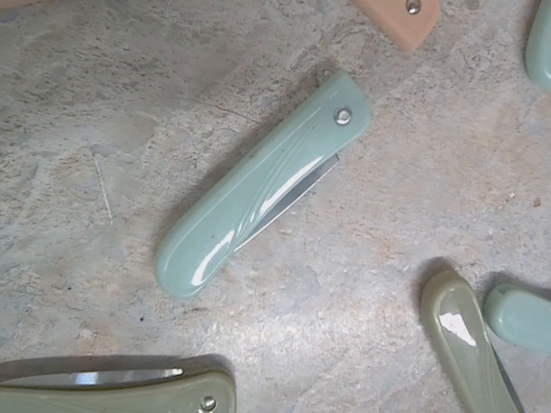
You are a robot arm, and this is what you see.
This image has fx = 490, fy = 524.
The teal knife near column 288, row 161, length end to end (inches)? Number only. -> 3.7
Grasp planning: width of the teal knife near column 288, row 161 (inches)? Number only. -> 0.9
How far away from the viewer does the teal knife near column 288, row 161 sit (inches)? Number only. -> 6.8
